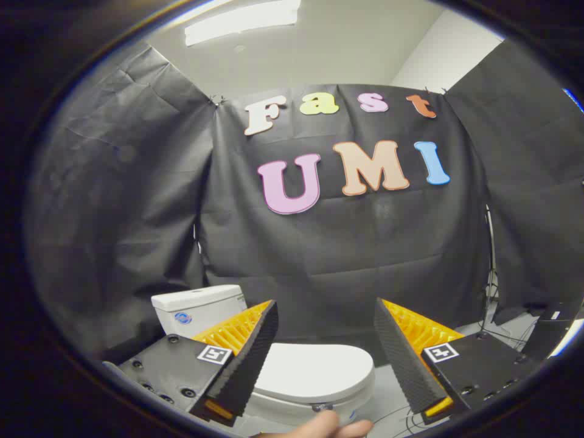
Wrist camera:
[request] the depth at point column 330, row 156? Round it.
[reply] Close to 88 cm.
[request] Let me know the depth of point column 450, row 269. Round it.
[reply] I'd say 69 cm.
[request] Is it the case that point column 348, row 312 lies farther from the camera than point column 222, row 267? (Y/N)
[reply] N
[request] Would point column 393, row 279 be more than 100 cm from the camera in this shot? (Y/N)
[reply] N
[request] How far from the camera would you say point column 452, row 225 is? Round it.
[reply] It's roughly 72 cm from the lens.
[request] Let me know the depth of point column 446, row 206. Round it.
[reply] Looks like 74 cm.
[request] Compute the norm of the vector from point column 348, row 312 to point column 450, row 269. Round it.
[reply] It's about 54 cm.
